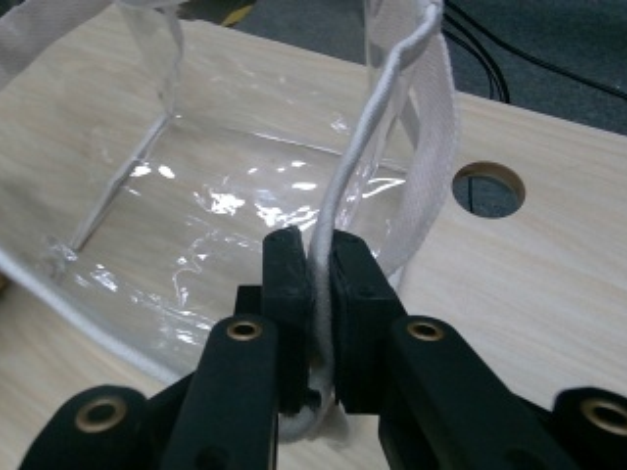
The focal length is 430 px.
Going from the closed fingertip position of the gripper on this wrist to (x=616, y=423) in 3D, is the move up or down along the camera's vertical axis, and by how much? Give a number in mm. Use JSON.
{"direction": "down", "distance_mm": 19}

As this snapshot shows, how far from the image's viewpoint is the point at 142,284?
0.307 meters

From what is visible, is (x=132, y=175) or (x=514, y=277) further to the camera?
(x=132, y=175)

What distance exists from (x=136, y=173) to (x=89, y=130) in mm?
82

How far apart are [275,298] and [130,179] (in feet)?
1.064

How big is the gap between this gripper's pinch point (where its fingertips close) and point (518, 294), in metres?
0.217

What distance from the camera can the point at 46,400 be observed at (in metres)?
0.272

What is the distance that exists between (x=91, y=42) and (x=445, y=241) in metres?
0.437

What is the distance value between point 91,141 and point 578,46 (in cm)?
133.9

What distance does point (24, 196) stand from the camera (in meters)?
0.359

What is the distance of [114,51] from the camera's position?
0.444 metres

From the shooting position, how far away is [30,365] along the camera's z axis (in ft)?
0.933

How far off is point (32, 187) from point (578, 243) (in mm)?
438

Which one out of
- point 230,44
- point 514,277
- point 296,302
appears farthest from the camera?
point 230,44

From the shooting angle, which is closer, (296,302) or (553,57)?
(296,302)

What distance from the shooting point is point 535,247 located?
0.976ft

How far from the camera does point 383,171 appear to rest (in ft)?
1.097

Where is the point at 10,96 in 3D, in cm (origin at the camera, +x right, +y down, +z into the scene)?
(-32.6, -14.9, 42.7)

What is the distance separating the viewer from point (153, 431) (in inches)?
2.32

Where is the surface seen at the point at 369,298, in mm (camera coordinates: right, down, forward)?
(10, 12, 79)

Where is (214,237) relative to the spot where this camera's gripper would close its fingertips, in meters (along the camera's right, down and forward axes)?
(-0.074, -0.004, 0.209)

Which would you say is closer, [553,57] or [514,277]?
[514,277]

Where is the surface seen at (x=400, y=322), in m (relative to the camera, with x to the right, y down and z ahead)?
(0.015, 0.016, 0.077)

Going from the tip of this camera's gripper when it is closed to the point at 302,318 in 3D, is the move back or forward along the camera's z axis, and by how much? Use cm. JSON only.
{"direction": "back", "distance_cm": 3.3}

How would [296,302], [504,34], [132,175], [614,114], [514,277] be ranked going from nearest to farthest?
1. [296,302]
2. [514,277]
3. [132,175]
4. [614,114]
5. [504,34]

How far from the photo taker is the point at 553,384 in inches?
10.09
